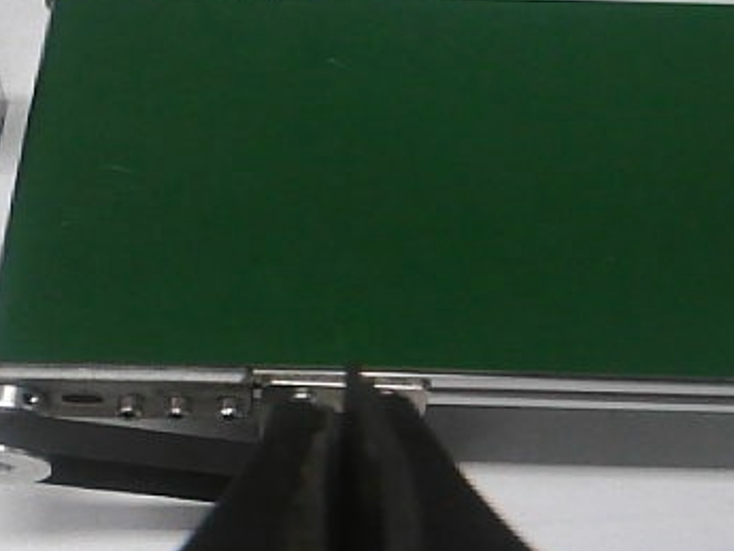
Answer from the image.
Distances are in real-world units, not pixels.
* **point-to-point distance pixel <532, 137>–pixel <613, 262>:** 53 mm.
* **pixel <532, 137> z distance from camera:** 351 mm.
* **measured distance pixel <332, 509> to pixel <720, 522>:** 304 mm.
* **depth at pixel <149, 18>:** 365 mm.
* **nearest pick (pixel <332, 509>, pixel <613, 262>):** Pixel <332, 509>.
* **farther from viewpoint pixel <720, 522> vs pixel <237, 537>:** Pixel <720, 522>.
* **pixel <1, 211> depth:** 403 mm.
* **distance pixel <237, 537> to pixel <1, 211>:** 350 mm.
